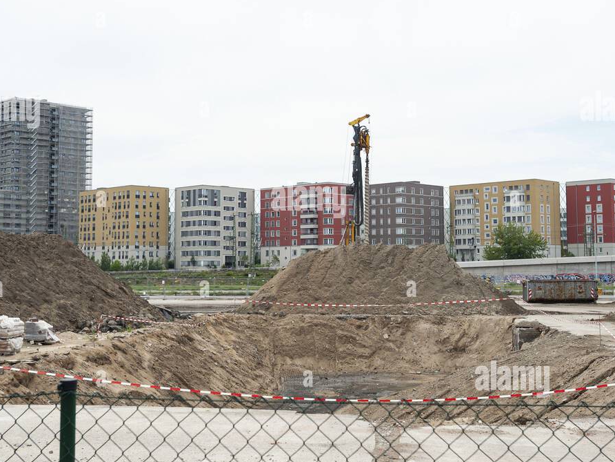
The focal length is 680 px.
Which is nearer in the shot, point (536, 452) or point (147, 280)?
point (536, 452)

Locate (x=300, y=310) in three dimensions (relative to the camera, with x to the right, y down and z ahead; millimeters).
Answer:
(-355, 3894, 33180)

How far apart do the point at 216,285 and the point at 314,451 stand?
6281 centimetres

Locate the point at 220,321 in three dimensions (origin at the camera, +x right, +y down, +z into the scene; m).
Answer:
(-3.66, 3.82, 28.59)

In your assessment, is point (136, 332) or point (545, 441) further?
point (136, 332)

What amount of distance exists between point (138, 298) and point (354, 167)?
55.8ft

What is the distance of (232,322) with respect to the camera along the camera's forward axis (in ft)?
95.4

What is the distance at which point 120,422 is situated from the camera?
9.00 meters

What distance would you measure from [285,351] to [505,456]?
21391 mm

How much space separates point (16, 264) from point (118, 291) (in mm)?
4795

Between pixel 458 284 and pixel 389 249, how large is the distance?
4991mm

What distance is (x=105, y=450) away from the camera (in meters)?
7.43

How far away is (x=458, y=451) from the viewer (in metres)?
7.52

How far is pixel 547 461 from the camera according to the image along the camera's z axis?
22.4ft

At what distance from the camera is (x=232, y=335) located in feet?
89.3

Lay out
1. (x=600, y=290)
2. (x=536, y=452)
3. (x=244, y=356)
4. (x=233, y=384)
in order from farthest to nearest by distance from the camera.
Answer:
(x=600, y=290), (x=244, y=356), (x=233, y=384), (x=536, y=452)

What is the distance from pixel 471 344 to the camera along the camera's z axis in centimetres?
2707

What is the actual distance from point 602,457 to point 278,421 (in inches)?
173

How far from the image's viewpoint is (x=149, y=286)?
6261 cm

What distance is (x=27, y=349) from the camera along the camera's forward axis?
1777 cm

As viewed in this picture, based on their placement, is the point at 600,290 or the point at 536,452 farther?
the point at 600,290

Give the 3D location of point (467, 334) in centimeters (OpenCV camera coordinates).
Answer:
(656, 426, 2781)

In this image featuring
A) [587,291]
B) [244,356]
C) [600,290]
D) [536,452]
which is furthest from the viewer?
[600,290]
